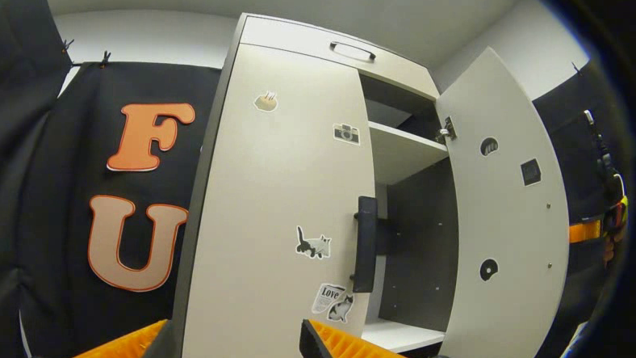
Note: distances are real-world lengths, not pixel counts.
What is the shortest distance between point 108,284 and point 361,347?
2.695 feet

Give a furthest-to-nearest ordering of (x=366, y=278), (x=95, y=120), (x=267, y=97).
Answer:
(x=95, y=120) > (x=267, y=97) > (x=366, y=278)

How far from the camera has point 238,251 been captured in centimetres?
30.3

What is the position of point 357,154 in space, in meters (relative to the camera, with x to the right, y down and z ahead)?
(0.067, -0.046, 0.432)

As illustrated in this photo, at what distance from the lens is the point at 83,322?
447 mm

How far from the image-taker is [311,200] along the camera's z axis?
0.367 meters

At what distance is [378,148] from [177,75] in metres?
0.843

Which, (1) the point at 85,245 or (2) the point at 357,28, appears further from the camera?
(2) the point at 357,28

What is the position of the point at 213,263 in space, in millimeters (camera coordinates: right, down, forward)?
(-126, 120, 286)

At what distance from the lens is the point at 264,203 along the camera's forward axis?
33.8cm

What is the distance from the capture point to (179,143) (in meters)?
0.743

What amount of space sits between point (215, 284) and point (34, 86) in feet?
2.975

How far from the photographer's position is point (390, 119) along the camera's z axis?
28.31 inches

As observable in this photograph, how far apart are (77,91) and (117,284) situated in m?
0.848

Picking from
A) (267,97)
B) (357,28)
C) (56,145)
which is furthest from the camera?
(357,28)

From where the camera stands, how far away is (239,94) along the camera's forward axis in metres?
0.393

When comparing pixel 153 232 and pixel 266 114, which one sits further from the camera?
pixel 153 232

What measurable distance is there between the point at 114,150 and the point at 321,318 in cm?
81.8

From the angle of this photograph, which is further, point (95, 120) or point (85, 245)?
point (95, 120)

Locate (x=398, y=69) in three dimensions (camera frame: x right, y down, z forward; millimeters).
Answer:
(225, -311, 588)

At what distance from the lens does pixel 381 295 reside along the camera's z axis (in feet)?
2.322

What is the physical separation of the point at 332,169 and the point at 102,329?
0.888 meters

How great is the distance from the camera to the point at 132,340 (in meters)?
0.077
